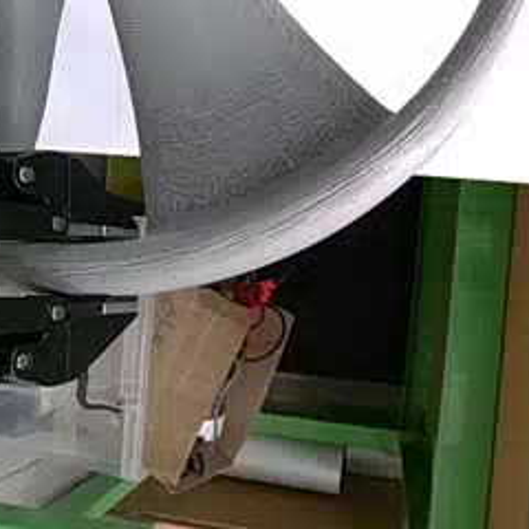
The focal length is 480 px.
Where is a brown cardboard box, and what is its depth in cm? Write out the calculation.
Location: (203, 325)
Opposite edges: (177, 490), (227, 301)
Apparent size = √((227 − 177)² + (490 − 301)²) = 196 px
True size ≈ 31.0 cm
Distance from the camera = focal length × true size ÷ apparent size = 480 × 31.0 ÷ 196 = 75.9 cm
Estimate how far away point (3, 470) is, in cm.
83.0
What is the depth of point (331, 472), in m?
1.120
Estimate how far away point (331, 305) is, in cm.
133.7
